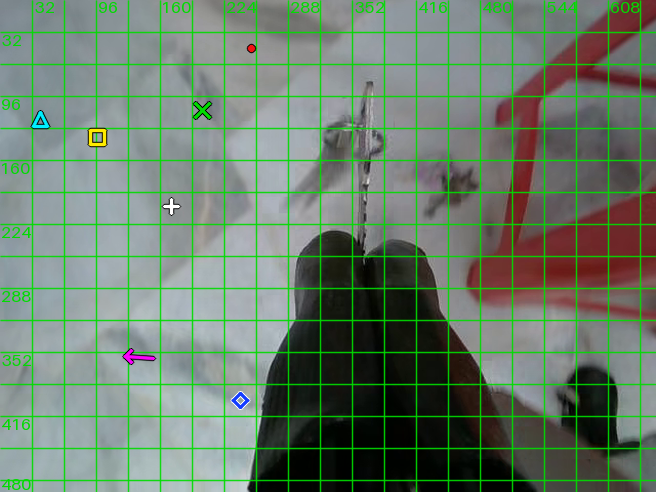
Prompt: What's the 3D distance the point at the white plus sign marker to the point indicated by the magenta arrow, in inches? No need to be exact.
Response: around 10 inches

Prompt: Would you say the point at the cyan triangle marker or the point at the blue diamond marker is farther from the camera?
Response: the point at the cyan triangle marker

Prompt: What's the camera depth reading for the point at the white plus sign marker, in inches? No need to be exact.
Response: around 28 inches

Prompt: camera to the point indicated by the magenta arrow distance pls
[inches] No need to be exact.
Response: around 27 inches

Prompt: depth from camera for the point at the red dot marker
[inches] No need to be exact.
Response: around 29 inches

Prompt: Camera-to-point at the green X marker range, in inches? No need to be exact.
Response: around 29 inches

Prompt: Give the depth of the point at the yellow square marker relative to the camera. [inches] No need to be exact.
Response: around 30 inches

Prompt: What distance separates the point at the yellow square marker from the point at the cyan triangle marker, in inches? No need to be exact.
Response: around 6 inches

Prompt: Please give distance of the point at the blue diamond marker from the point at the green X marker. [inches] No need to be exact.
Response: around 20 inches

